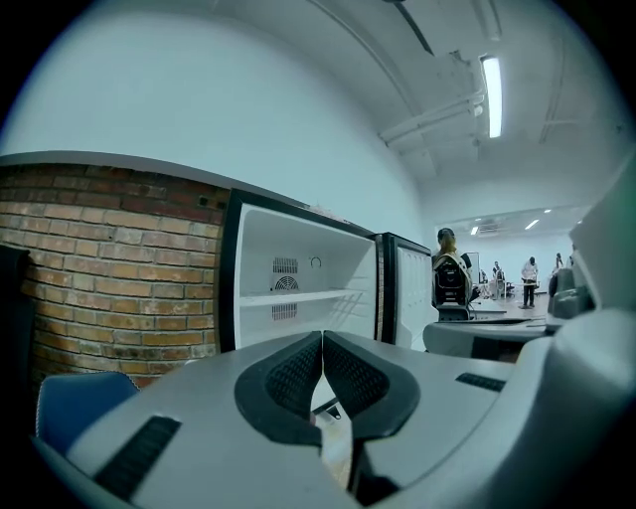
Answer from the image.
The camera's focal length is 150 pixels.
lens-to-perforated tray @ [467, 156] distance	perforated tray not found
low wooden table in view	nope
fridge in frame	yep
